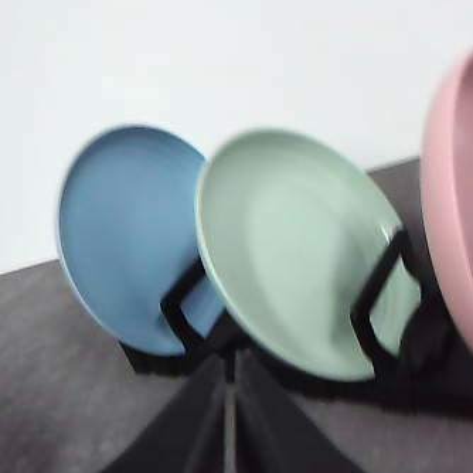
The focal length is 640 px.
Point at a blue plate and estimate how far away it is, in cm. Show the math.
Position in the image: (128, 191)
Opposite edges: (120, 341), (134, 126)
Size in the image = √((134 - 120)² + (341 - 126)²) = 215 px
True size ≈ 18.6 cm
Distance = focal length · true size / size in the image = 640 · 18.6 / 215 = 55.4 cm
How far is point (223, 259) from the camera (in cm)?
43.6
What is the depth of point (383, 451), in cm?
41.0
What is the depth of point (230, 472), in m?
0.440
